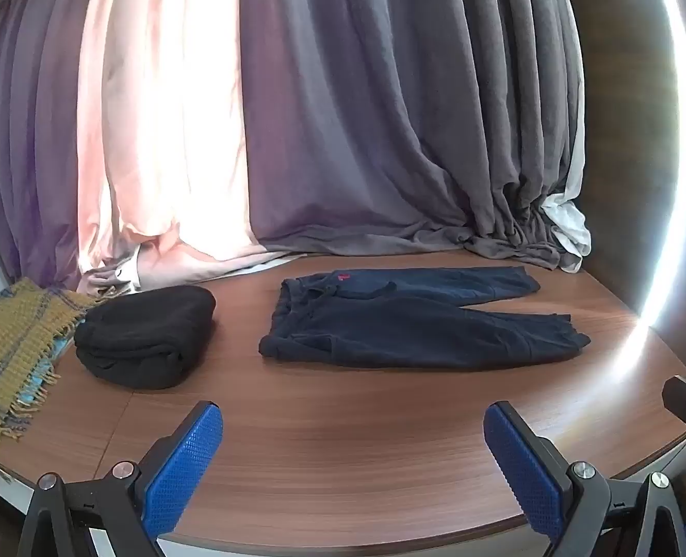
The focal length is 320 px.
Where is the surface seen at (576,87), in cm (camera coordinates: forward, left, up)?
(51.4, -56.2, 49.6)

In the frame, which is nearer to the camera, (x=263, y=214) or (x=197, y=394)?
(x=197, y=394)

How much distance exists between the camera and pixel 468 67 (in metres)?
0.53

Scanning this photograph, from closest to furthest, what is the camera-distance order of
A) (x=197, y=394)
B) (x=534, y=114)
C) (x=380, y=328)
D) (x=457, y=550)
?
(x=457, y=550) → (x=197, y=394) → (x=380, y=328) → (x=534, y=114)

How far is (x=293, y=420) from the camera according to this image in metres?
0.34

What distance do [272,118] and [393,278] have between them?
404 mm

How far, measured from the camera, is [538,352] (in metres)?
0.38

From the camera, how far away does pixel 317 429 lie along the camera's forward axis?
12.79 inches

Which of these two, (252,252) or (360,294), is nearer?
(360,294)

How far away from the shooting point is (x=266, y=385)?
39.3 cm

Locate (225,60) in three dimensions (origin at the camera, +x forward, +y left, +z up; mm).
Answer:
(504, 239, 453)

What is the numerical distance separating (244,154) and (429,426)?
632mm

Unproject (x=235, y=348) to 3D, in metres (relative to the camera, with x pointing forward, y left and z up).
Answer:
(0.466, 0.168, -0.106)

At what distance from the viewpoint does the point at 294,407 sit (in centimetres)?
35.6

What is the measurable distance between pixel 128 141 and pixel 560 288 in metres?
0.96

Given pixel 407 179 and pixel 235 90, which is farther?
pixel 407 179

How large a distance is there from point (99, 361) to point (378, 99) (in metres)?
0.72

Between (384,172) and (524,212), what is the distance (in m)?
0.34

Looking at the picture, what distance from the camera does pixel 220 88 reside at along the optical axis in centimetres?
53.0

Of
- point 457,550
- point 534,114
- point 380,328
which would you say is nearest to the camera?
point 457,550

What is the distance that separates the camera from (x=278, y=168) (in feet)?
2.06

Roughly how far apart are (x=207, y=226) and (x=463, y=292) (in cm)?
55.7

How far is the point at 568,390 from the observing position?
32.8 centimetres
